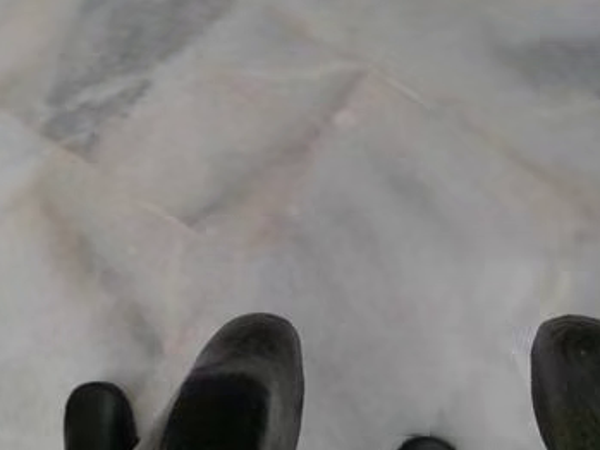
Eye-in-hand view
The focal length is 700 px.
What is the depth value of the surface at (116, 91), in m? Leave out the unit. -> 0.799
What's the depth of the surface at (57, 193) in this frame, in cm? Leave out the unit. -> 77.6
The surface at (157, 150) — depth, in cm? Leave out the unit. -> 76.4
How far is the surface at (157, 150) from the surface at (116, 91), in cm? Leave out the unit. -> 9.2
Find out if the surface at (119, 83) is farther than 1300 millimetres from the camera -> No
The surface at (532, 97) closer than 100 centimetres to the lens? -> Yes
